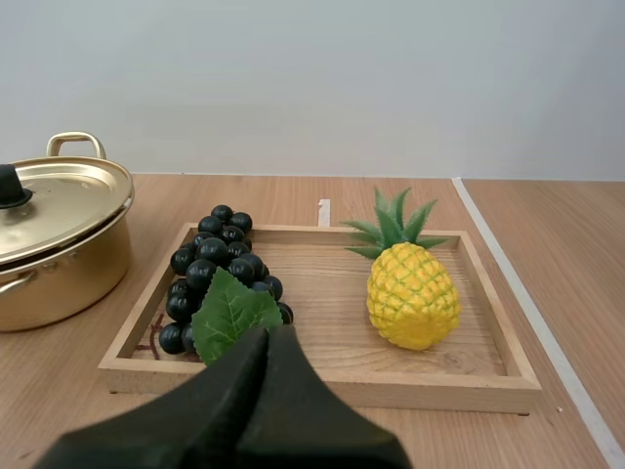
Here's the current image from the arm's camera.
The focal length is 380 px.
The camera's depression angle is 35 degrees.
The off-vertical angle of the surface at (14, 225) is 85 degrees.
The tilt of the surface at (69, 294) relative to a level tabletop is 80 degrees.
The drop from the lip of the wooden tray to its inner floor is 0.016 m.
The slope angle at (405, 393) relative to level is 85 degrees.
